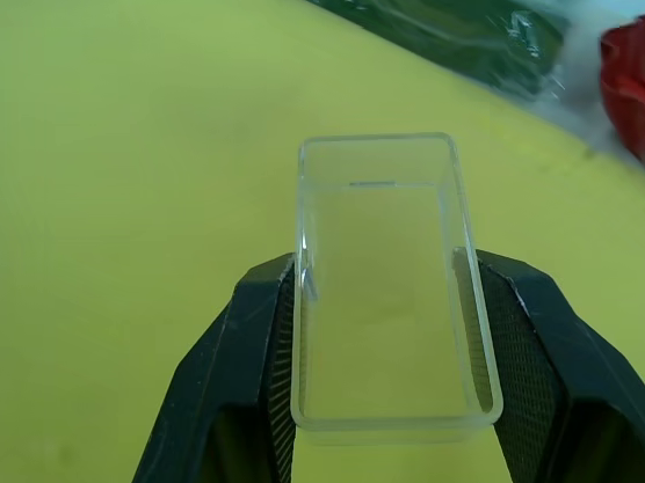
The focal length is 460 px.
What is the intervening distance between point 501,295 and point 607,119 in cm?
25.0

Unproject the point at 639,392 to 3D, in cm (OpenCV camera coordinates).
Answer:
(4.1, 2.0, 5.7)

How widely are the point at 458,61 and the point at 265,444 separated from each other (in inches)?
11.79

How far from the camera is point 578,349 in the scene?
61 millimetres

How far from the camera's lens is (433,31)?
1.022 feet

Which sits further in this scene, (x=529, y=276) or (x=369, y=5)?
(x=369, y=5)

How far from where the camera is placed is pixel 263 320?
70 millimetres

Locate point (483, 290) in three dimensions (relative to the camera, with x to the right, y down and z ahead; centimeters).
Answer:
(3.0, 0.9, 8.4)

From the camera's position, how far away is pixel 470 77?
0.288 m

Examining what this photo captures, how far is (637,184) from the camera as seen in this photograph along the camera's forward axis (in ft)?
0.749

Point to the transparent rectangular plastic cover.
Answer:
[388, 290]

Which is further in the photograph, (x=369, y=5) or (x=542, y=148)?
(x=369, y=5)

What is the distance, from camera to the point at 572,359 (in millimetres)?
59

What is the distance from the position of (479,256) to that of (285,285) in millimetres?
39

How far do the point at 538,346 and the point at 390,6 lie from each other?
0.321m

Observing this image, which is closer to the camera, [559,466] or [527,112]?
[559,466]

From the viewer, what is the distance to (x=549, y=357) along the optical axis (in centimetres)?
6.0

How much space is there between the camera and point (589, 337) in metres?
0.062
